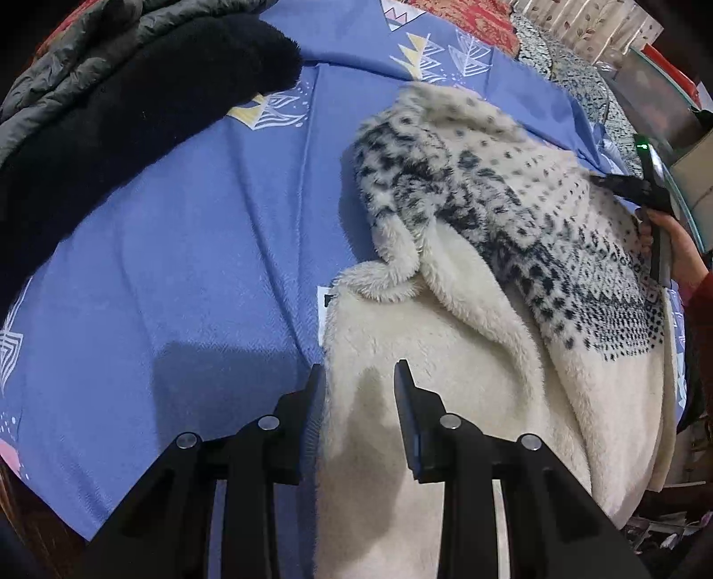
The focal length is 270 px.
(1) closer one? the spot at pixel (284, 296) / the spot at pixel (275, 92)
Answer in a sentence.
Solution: From the camera's viewpoint, the closer of the spot at pixel (284, 296) and the spot at pixel (275, 92) is the spot at pixel (284, 296).
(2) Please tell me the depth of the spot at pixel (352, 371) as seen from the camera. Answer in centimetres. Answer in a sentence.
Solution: The camera is separated from the spot at pixel (352, 371) by 14.1 centimetres.
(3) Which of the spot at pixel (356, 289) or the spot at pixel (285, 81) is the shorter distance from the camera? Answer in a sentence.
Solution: Between the spot at pixel (356, 289) and the spot at pixel (285, 81), the one that comes first in depth is the spot at pixel (356, 289).
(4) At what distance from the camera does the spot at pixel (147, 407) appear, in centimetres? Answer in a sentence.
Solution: From where the picture was taken, the spot at pixel (147, 407) is about 11.4 centimetres away.
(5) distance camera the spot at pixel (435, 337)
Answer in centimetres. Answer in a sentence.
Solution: Judging by eye, the spot at pixel (435, 337) is 15.7 centimetres from the camera.
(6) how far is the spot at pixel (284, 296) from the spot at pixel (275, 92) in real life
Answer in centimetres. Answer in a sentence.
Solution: Going straight from the spot at pixel (275, 92) to the spot at pixel (284, 296) covers 24.7 centimetres.
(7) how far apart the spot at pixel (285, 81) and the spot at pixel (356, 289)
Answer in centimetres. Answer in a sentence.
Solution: The direct distance between the spot at pixel (285, 81) and the spot at pixel (356, 289) works out to 26.4 centimetres.
